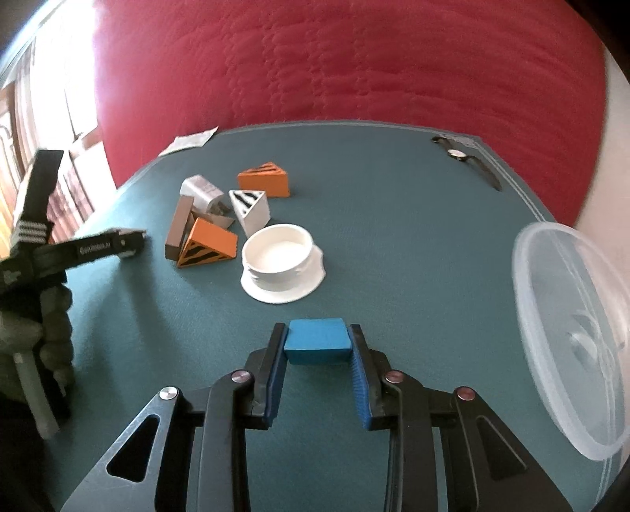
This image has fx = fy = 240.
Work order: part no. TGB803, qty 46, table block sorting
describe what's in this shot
A black gripper holds a blue block over a dark teal table with a white cup, a cluster of small orange, brown and white blocks, a clear plastic lid or container, and another black gripper at the left.

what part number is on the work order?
The part number on the work order is TGB803.

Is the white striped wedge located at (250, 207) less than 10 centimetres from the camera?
No.

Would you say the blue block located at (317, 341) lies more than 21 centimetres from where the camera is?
No.

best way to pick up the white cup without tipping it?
Grip it gently, keep it level

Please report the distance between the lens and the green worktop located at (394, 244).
The camera's distance to the green worktop located at (394, 244) comes out to 19.4 centimetres.

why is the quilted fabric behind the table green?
It's red, not green

